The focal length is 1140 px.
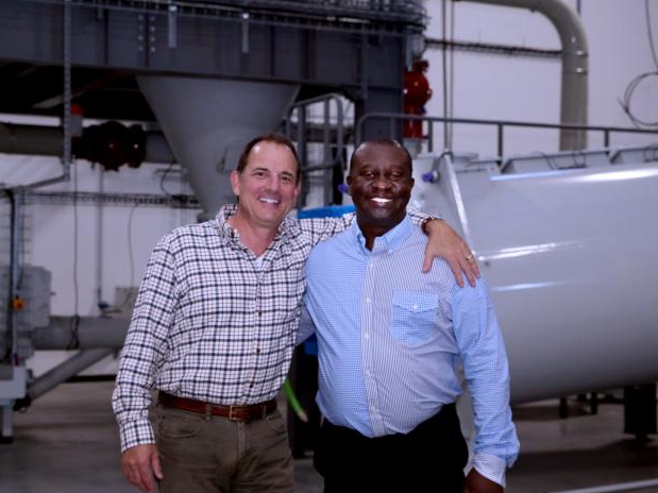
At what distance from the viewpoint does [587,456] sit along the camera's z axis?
8.41 m

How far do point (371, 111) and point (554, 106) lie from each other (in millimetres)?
8032

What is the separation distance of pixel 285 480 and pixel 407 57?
6469 millimetres

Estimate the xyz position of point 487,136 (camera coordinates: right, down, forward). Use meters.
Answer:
(2.23, -1.55, 16.25)

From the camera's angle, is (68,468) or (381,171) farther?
(68,468)

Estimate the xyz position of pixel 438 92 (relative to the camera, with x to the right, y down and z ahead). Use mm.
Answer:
(1468, -2061, 15434)

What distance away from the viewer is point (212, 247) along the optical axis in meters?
2.89

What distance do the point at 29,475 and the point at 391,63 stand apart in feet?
13.6

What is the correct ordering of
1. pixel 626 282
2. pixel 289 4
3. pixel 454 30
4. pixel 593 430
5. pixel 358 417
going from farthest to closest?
pixel 454 30
pixel 593 430
pixel 289 4
pixel 626 282
pixel 358 417

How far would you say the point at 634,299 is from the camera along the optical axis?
22.5 ft

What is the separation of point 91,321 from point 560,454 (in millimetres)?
4292

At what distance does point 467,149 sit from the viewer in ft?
51.2

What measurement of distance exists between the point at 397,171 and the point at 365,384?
0.54 meters

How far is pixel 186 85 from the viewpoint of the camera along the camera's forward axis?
28.6ft

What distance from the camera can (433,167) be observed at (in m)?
6.83

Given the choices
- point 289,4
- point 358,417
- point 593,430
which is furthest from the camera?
point 593,430

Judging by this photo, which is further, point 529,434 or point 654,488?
point 529,434

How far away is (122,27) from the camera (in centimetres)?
828

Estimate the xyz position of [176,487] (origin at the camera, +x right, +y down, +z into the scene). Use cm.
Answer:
(-38, 60, 282)

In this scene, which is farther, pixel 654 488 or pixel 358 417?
pixel 654 488

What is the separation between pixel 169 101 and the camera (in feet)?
29.0

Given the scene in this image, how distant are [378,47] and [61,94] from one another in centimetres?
324

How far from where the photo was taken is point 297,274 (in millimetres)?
2981
